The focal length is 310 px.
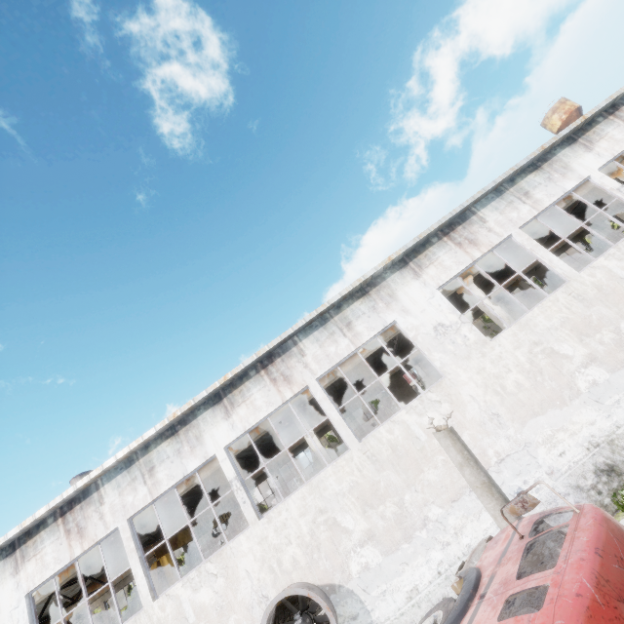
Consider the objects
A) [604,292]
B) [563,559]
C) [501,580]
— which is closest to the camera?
[563,559]

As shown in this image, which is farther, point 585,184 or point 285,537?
point 585,184

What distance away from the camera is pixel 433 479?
967 cm

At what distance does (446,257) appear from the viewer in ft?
40.3

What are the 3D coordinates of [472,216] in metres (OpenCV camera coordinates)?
(6.54, -3.88, 12.72)

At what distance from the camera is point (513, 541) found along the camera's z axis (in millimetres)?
4391

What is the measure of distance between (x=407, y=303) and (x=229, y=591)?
11067 mm

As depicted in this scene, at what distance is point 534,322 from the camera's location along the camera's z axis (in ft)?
35.4

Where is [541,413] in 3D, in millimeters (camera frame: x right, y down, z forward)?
(7187, 3189, 9766)

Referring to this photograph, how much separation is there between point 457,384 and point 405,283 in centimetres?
415

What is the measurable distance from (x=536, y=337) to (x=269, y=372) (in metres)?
9.46

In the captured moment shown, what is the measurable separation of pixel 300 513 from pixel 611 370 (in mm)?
10856

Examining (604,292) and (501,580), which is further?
(604,292)

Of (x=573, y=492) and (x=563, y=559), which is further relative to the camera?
(x=573, y=492)

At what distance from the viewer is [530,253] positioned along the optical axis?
1187cm

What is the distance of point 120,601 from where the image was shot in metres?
32.3

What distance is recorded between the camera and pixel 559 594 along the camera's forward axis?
9.35 feet

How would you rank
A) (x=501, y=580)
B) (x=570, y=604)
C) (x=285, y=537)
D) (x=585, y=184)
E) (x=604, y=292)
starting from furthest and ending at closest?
(x=585, y=184)
(x=604, y=292)
(x=285, y=537)
(x=501, y=580)
(x=570, y=604)

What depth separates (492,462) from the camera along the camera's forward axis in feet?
31.3

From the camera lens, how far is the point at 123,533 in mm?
10781

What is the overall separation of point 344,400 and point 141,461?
1967 centimetres

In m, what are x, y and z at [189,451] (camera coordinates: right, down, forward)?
(-4.46, 5.10, 11.38)

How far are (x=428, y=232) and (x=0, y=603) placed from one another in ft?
66.4
